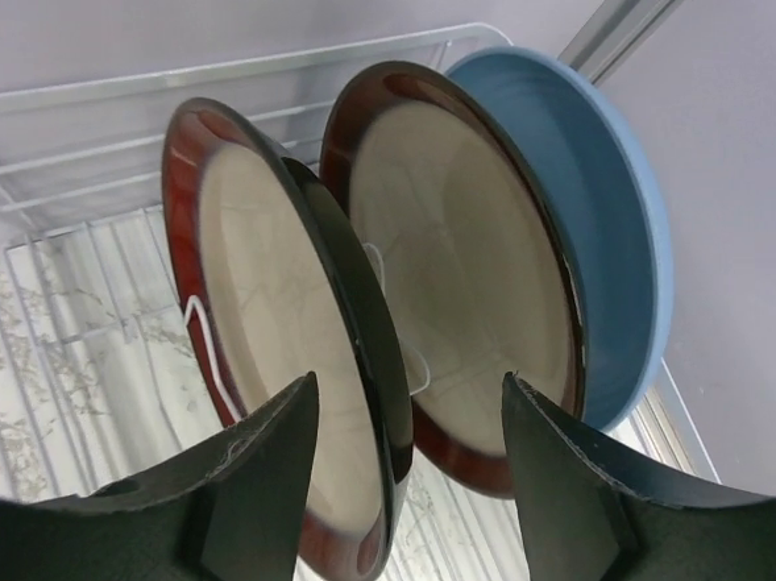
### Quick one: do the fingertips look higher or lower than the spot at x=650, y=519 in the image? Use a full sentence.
The fingertips are higher in the image.

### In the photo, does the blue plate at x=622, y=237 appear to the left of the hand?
no

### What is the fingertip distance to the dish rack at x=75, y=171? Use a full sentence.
The gap between the jaw tips and the dish rack is about 22.5 centimetres.

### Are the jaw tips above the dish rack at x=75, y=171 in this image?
No.

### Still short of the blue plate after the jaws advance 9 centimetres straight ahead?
no

